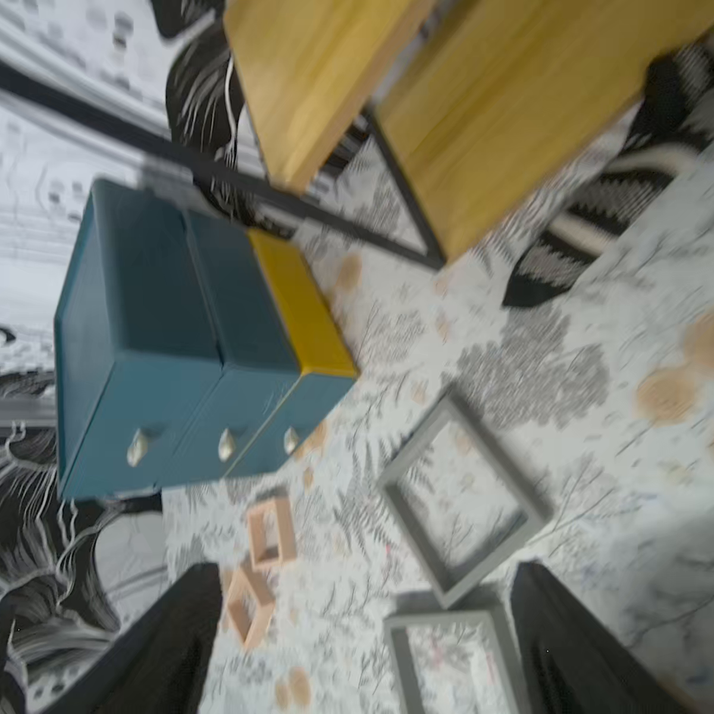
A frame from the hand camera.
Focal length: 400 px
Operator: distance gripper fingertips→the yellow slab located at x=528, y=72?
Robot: 0.354 m
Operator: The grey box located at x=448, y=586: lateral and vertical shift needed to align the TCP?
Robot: 0.064 m right; 0.206 m down
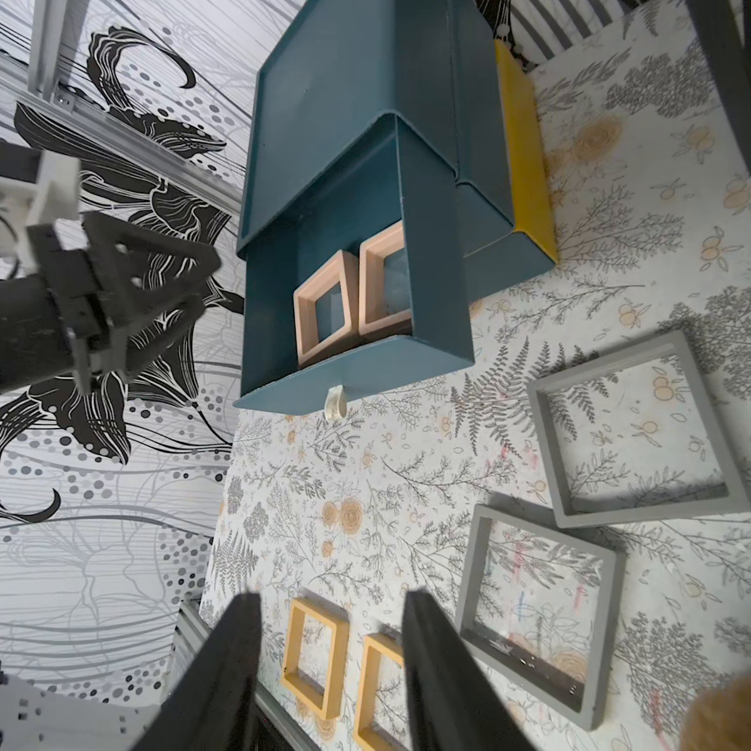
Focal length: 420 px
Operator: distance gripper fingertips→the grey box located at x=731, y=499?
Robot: 0.275 m
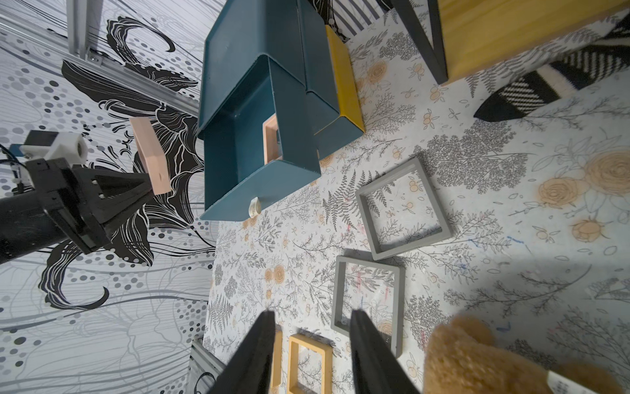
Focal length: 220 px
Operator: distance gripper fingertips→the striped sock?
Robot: 0.313 m
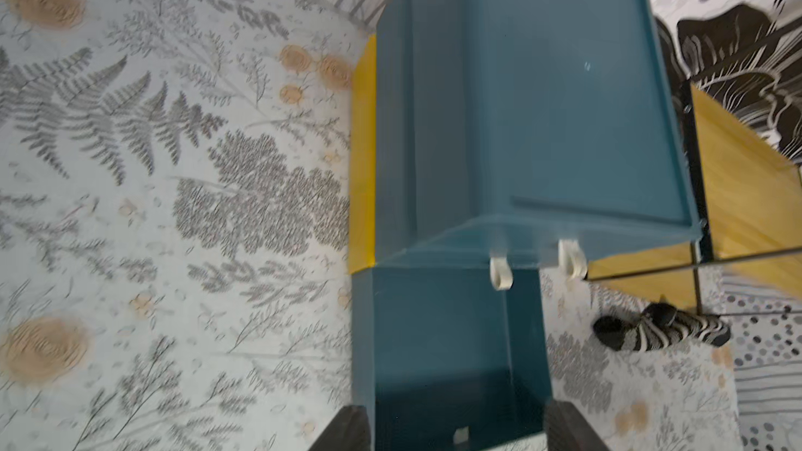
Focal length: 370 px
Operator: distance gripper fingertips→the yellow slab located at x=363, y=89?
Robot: 0.317 m
